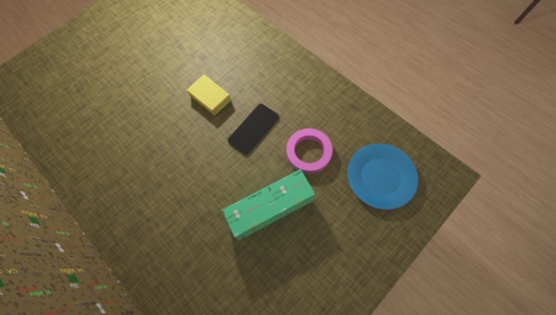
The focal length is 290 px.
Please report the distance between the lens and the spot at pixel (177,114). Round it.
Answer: 0.81 meters
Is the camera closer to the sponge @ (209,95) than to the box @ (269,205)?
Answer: no
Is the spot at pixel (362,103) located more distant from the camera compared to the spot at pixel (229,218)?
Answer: yes
